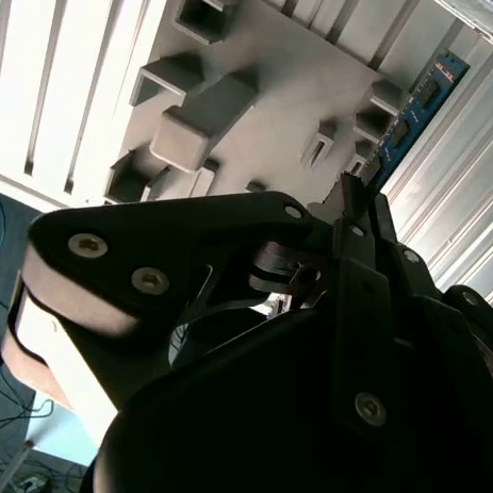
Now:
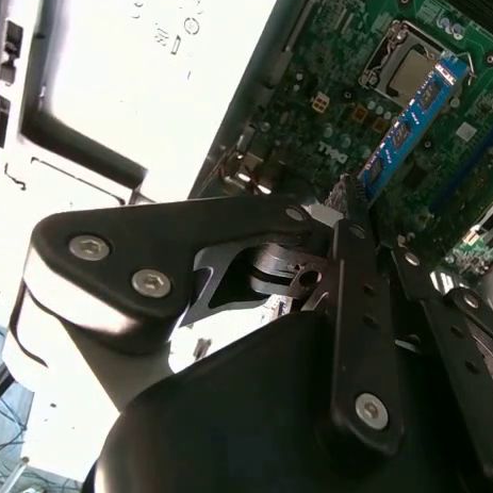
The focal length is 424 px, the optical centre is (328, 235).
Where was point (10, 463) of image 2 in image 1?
[11, 449]
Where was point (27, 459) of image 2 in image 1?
[31, 443]
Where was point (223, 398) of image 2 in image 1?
on the gripper
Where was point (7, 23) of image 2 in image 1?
out of view
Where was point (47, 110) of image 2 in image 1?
out of view
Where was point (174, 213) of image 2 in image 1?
on the gripper
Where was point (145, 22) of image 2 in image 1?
out of view
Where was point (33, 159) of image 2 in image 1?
out of view
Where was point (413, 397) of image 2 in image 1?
on the gripper
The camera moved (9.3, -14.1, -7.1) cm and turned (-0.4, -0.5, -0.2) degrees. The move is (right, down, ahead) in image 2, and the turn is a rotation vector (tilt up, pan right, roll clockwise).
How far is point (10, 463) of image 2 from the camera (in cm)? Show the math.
Match in image 1: (11, 449)
Lens distortion: too large to triangulate
Estimated depth ≈ 214.3 cm
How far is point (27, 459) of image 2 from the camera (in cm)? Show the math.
Match in image 1: (31, 443)
Lens distortion: too large to triangulate
Estimated depth ≈ 196.1 cm
